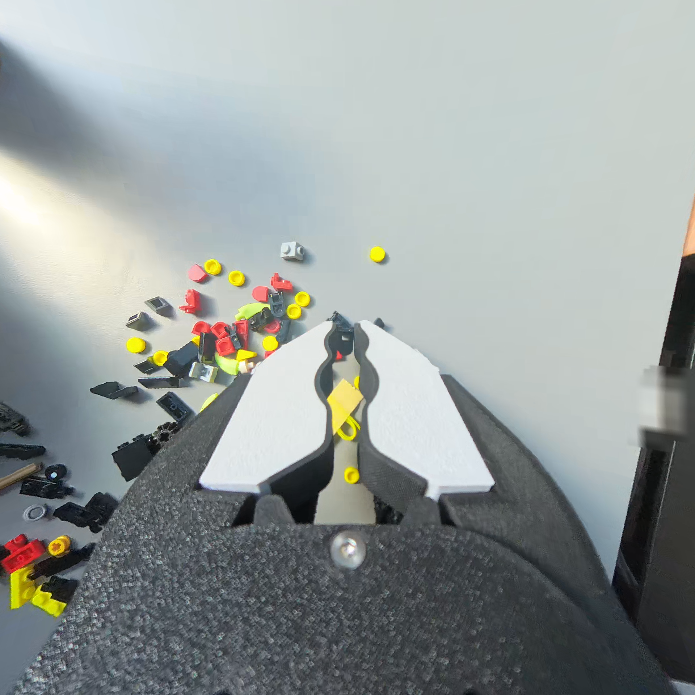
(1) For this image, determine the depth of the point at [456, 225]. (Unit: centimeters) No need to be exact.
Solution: 17 centimeters
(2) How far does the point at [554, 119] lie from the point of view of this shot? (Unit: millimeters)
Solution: 176 millimeters
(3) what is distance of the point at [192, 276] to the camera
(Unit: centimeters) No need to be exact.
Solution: 15 centimeters
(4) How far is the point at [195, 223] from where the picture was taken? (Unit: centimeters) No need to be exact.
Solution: 16 centimeters
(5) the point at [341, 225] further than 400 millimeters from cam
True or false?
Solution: False
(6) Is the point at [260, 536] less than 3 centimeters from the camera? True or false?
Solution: False
